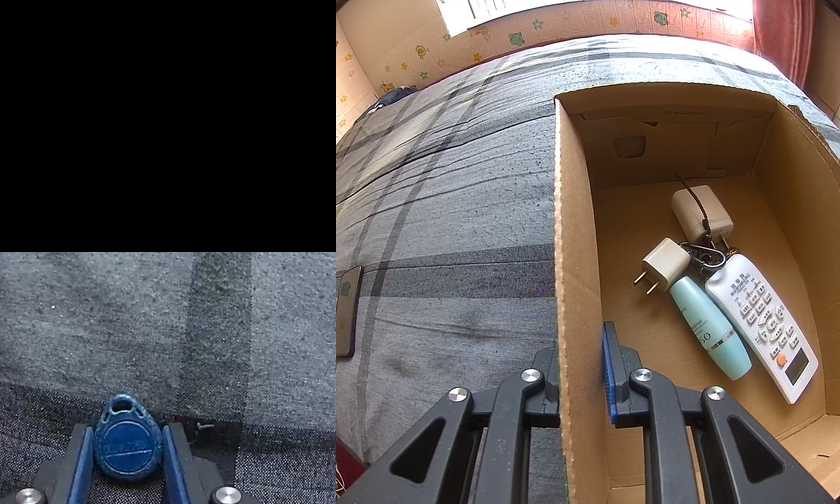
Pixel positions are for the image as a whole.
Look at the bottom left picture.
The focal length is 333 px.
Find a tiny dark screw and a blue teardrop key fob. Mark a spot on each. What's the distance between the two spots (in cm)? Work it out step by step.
Tiny dark screw: at (204, 427), depth ≈ 12.4 cm
Blue teardrop key fob: at (127, 444), depth ≈ 11.4 cm
Difference across the image ≈ 3.0 cm
Depth difference = 12.4 - 11.4 = 1.0 cm
Total distance = √(difference across the image² + depth difference²) = √(3.0² + 1.0²) = 3.2 cm
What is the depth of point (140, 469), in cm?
11.6
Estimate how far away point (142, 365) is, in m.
0.133
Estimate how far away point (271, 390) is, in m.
0.125
